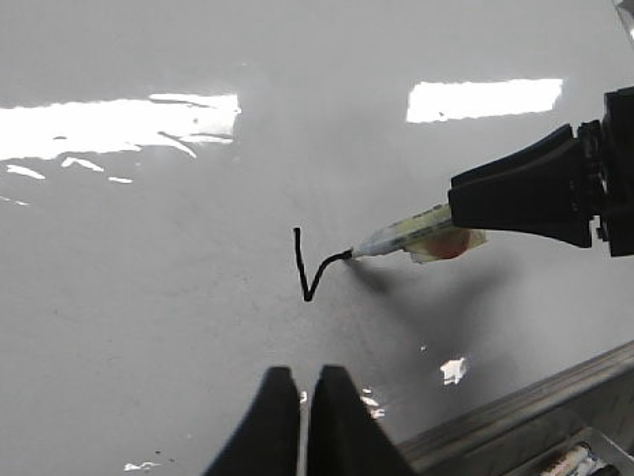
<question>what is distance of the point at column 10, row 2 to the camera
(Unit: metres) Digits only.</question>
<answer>0.334</answer>
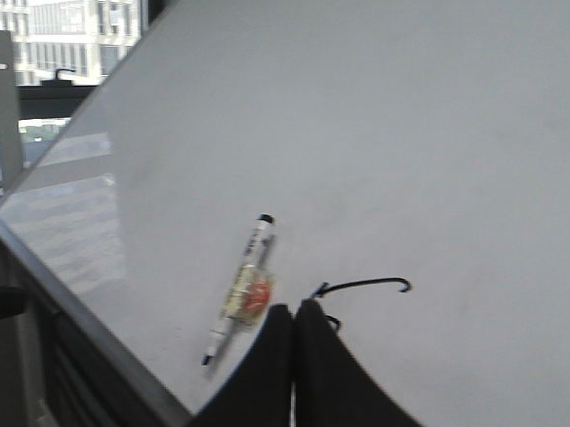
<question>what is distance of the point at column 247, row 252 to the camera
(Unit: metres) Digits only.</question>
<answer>0.416</answer>
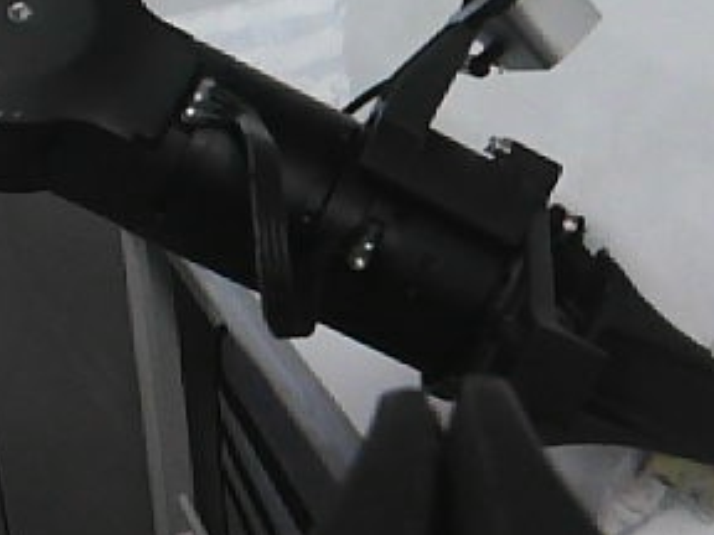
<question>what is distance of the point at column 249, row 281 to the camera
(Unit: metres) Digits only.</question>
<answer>0.344</answer>
